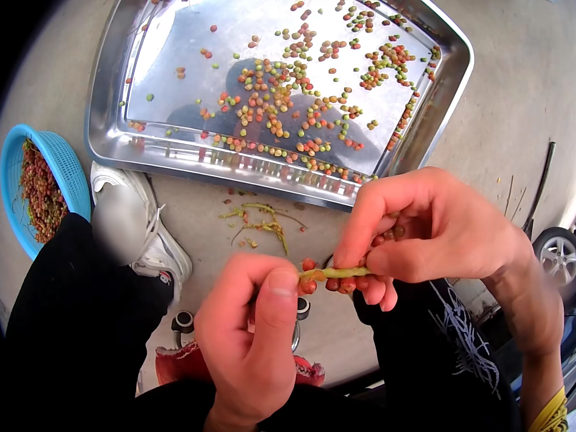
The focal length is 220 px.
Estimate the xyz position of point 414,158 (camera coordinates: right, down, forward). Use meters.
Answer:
(0.201, -0.096, 0.307)

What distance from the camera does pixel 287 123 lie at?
279mm

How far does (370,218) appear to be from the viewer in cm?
10.6

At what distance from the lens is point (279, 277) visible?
107 mm

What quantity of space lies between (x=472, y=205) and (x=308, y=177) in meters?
0.257

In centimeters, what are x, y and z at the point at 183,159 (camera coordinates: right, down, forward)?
(-15.4, -8.1, 28.8)

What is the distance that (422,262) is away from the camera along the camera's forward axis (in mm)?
85

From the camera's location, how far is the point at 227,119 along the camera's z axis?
262 millimetres

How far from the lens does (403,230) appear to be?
4.88 inches

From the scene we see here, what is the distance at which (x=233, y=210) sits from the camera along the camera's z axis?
0.344m

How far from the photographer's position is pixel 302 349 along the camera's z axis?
75.0 cm

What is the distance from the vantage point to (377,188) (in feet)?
0.353

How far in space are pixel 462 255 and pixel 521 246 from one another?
2.80 inches

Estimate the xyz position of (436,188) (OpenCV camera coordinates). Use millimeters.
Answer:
(79, -16, 100)

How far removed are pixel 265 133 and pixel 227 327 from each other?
247 mm
